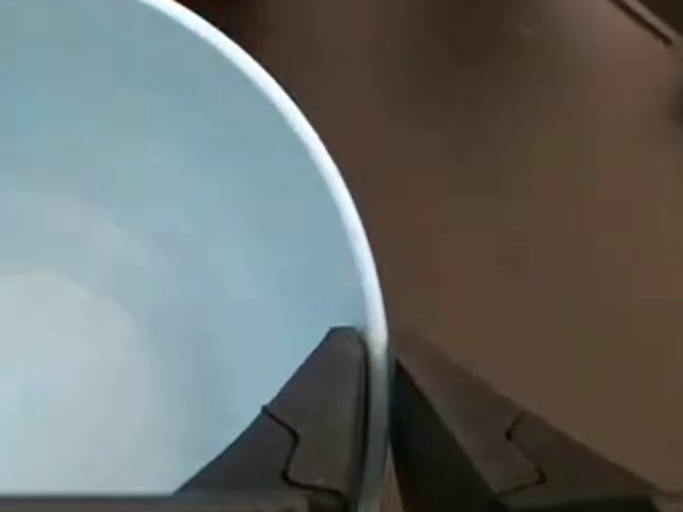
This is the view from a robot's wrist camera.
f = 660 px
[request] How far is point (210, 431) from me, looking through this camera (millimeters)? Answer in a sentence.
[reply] In this image, the depth of point (210, 431) is roughly 157 millimeters.
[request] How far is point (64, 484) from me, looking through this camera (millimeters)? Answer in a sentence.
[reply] In this image, the depth of point (64, 484) is roughly 155 millimeters.
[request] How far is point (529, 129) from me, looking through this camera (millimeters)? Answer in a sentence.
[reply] In this image, the depth of point (529, 129) is roughly 330 millimeters.
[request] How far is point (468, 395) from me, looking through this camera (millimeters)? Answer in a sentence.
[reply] In this image, the depth of point (468, 395) is roughly 81 millimeters.
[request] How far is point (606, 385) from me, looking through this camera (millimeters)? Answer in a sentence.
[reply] In this image, the depth of point (606, 385) is roughly 293 millimeters.
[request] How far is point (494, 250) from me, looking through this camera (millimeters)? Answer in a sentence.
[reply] In this image, the depth of point (494, 250) is roughly 310 millimeters.
